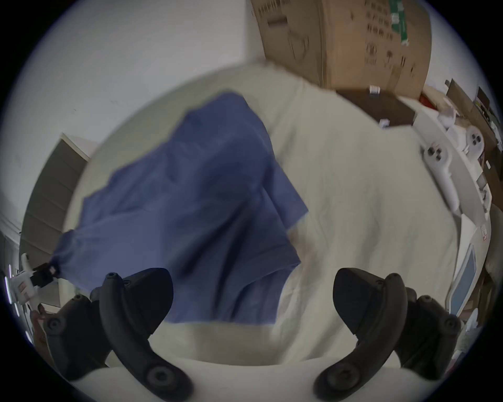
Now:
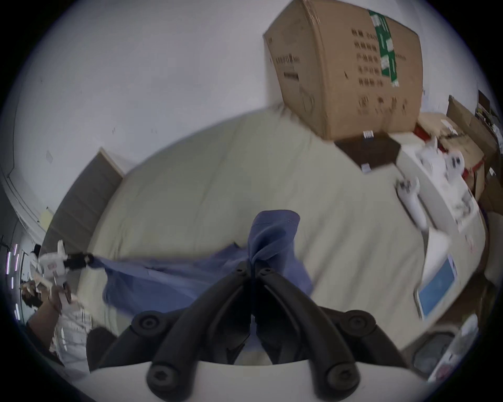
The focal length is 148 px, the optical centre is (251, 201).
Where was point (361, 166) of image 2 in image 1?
[379, 120]
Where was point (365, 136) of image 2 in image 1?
[371, 91]
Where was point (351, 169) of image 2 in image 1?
[366, 123]
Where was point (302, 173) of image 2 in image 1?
[299, 123]
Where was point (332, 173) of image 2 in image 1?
[343, 124]
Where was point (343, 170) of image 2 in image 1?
[357, 123]
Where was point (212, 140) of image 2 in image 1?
[174, 99]
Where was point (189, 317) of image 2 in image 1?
on the gripper
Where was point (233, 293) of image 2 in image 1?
on the gripper
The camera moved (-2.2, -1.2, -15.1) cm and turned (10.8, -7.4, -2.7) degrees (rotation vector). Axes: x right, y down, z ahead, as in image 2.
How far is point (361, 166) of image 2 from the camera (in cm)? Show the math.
Same point in image 1: (379, 120)
Lens distortion: too large to triangulate
Depth by eye: about 33.9 cm
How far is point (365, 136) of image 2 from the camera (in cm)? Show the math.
Same point in image 1: (371, 91)
Lens distortion: too large to triangulate
Depth by eye: about 41.3 cm
